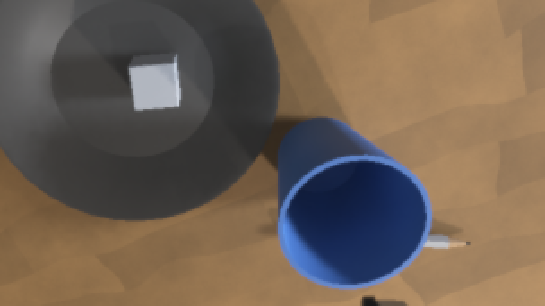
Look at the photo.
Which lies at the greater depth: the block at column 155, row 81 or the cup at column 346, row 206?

the cup

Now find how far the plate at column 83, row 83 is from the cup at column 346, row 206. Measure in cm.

19.7 centimeters

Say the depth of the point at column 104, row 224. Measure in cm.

39.9 centimeters

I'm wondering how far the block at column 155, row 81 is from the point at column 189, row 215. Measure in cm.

11.9 centimeters

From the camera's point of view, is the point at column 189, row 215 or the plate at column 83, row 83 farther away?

the point at column 189, row 215

